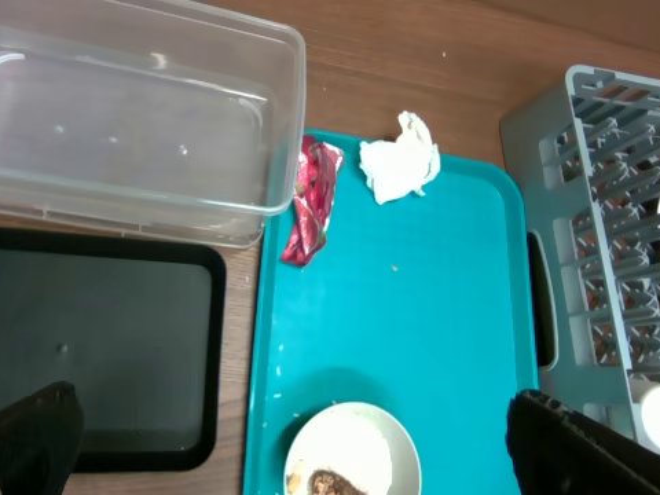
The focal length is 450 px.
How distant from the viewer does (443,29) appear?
60.8 centimetres

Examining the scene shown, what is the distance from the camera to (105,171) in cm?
41.5

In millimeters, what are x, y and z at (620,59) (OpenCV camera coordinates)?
(434, -281, 698)

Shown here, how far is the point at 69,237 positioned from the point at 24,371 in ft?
0.39

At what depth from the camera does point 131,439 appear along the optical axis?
0.36 meters

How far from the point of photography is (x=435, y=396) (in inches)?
18.00

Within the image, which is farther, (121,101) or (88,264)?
(121,101)

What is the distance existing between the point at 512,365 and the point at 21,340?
18.87 inches

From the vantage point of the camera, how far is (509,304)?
0.51m

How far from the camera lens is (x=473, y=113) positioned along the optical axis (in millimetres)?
583

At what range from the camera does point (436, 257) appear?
1.646ft

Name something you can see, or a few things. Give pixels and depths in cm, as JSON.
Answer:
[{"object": "shallow black rectangular tray", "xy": [50, 345], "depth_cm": 36.2}, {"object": "crinkled red wrapper", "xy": [312, 200], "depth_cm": 46.0}]

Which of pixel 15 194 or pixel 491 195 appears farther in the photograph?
pixel 491 195

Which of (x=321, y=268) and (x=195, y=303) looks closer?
(x=195, y=303)

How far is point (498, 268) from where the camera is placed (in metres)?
0.52

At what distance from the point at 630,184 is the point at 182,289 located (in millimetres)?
513

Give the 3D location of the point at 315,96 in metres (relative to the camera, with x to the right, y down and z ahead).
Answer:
(-0.018, -0.174, 0.516)

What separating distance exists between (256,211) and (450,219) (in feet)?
0.85
